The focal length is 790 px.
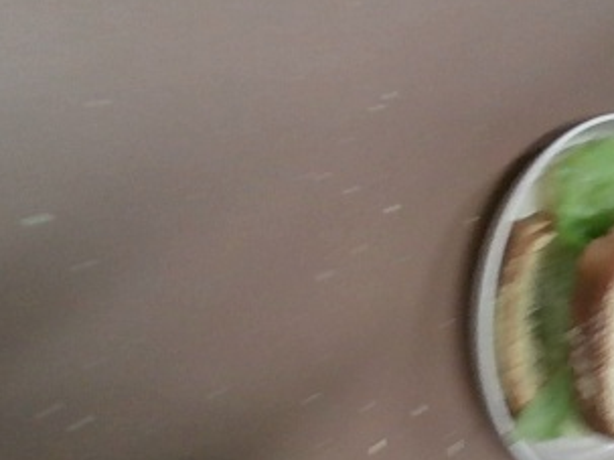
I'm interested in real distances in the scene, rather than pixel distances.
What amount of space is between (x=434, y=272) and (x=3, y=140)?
0.19 m

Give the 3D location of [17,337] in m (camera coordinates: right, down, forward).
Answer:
(-0.096, 0.037, 0.283)

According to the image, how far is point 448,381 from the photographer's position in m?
0.37

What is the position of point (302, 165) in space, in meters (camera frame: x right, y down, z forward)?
(0.000, -0.026, 0.331)

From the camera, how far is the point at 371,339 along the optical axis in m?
0.35

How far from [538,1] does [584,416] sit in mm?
207

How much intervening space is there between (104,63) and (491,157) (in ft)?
0.60

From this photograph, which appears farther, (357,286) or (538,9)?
(538,9)

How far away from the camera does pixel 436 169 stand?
14.31 inches

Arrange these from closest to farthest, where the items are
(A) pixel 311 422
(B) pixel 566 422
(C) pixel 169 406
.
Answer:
(C) pixel 169 406
(A) pixel 311 422
(B) pixel 566 422

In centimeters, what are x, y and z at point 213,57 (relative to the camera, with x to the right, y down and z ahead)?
(-3.4, -6.4, 31.1)

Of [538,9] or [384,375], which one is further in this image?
[538,9]

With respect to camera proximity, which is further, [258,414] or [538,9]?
[538,9]

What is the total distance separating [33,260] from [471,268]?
0.19m

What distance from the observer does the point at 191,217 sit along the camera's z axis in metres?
0.31

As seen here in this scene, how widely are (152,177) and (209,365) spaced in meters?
0.07

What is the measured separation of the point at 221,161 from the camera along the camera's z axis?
31.4 centimetres

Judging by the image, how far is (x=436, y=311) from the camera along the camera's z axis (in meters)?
0.37

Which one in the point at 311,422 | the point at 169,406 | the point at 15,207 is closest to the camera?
the point at 15,207

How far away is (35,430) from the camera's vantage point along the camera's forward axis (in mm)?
286

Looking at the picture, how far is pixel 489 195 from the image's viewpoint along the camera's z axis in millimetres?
380

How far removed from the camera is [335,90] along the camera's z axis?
1.103 feet

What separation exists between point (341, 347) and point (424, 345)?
0.05 meters
